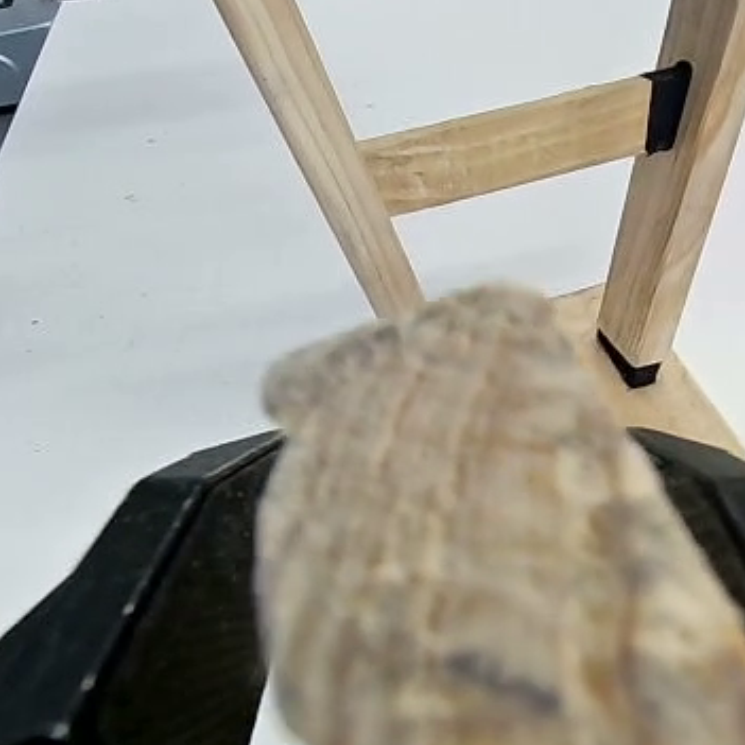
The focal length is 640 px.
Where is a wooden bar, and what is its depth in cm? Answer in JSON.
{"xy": [338, 189], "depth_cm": 18.2}
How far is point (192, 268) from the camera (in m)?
0.40
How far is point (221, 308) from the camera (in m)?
0.37
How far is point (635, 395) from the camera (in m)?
0.31
